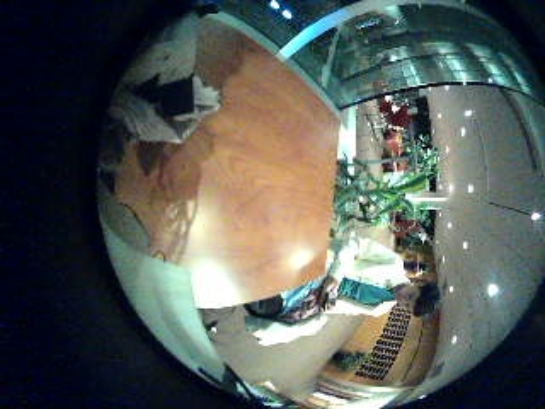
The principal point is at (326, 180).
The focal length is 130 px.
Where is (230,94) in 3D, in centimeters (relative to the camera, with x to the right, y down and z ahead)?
(-18.9, -16.8, 18.1)

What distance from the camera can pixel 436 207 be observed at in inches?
151.03

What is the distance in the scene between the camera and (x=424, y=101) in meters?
3.741

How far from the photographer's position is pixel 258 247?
221 mm

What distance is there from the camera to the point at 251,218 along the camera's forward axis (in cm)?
21.8

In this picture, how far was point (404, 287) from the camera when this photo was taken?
0.516 metres

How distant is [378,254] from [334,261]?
0.287m

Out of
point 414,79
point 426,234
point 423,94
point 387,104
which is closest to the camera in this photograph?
point 414,79

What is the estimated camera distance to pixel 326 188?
0.417 meters

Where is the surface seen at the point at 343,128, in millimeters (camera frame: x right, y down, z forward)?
(141, -450, 1069)

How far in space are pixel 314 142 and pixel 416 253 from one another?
750.7 centimetres

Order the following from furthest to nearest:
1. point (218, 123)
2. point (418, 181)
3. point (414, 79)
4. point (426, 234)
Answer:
1. point (426, 234)
2. point (414, 79)
3. point (418, 181)
4. point (218, 123)

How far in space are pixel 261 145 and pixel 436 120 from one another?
557.4 cm

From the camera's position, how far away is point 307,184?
34.9 cm

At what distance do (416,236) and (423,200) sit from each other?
6.725 feet

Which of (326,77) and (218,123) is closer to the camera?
(218,123)

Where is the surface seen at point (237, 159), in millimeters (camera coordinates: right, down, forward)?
(-165, -38, 204)

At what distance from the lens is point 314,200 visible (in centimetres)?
36.8

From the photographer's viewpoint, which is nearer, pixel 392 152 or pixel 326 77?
pixel 326 77

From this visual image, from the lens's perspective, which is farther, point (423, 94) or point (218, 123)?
point (423, 94)

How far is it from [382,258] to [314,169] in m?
0.705

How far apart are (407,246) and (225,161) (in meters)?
7.683

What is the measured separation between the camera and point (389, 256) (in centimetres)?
67.0
